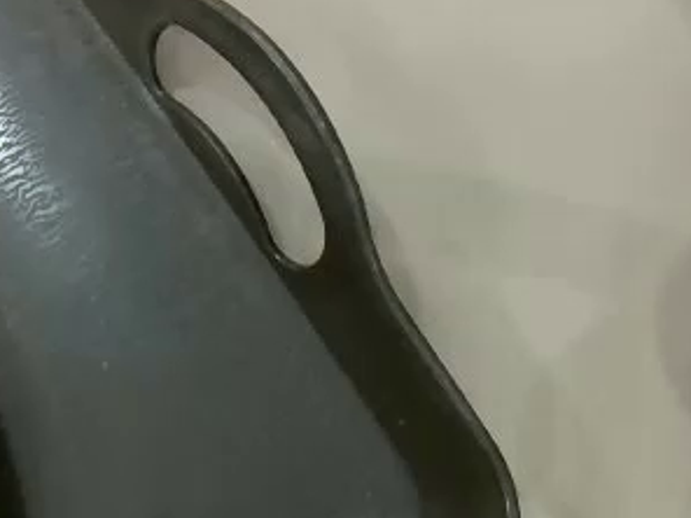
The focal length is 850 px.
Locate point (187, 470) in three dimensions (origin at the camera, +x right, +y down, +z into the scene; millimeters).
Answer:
(-44, 59, 230)

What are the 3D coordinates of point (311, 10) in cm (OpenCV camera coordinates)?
(-0.9, -8.0, 26.5)

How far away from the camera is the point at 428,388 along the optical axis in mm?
216

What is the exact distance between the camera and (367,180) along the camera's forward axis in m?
0.25

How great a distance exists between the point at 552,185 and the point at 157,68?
0.13 meters

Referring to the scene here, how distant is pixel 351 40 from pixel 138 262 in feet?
0.32

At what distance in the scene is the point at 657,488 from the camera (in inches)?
9.20

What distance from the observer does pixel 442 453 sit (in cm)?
21.9

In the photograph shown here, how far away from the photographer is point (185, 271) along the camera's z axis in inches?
9.57

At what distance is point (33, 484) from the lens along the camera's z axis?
0.749ft

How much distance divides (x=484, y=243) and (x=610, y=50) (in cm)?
8.1

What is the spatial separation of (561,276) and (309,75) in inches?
3.84

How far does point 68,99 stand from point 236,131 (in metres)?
0.06

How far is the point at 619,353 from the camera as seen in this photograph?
24.2 cm

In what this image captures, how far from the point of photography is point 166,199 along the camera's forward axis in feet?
0.81

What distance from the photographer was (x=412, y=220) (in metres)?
0.25

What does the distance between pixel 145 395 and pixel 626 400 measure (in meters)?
0.14

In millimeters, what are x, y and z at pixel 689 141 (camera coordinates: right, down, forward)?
(111, -40, 259)
